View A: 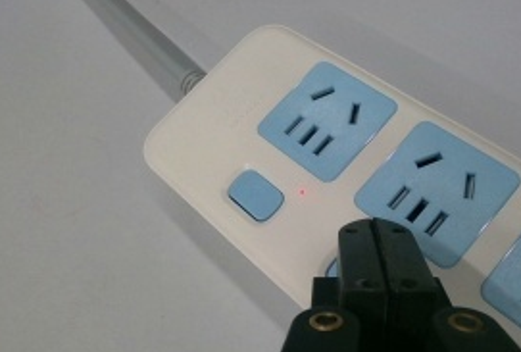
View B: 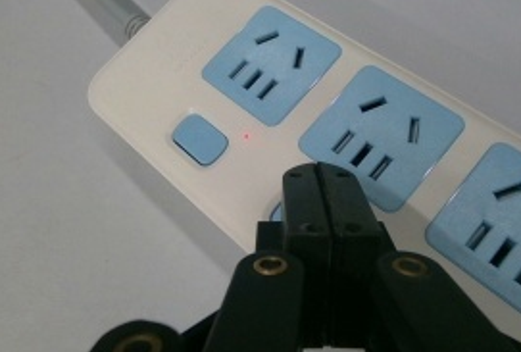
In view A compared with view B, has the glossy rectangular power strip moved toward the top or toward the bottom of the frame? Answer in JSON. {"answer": "toward the bottom"}
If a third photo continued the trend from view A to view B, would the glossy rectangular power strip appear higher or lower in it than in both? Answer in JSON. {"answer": "higher"}
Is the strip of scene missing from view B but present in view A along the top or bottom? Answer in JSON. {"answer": "top"}
